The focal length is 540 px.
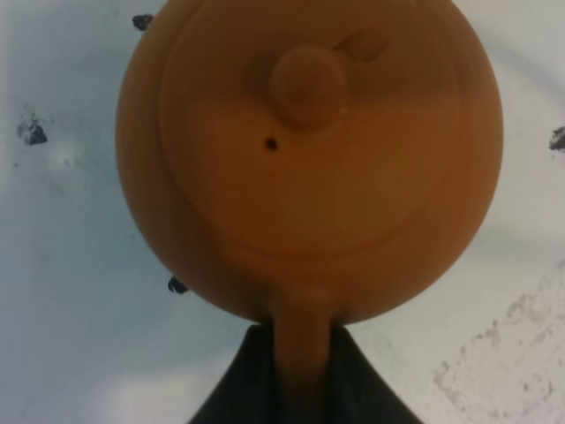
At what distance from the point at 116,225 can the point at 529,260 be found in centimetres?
15.2

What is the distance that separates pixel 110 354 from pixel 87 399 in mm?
18

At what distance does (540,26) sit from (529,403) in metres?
0.14

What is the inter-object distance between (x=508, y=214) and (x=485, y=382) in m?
0.06

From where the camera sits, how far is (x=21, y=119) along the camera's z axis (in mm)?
202

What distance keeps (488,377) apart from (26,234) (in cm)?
17.6

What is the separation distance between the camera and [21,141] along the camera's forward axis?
201 millimetres

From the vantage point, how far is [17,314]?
19.8 centimetres

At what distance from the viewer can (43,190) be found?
0.20 m

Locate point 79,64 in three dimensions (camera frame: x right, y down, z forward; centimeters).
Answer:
(-7.6, -5.5, 20.3)

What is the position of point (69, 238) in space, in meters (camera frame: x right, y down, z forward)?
(-0.078, 0.011, 0.199)

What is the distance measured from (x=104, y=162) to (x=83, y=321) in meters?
0.06

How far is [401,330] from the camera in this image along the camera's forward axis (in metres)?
0.20

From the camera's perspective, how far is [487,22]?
20.3 cm

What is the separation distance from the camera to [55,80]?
20.2cm

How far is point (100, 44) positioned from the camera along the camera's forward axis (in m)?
0.20

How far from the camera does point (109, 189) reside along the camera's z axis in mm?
200

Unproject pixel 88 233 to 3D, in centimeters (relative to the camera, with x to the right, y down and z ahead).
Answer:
(-7.1, 0.9, 19.9)
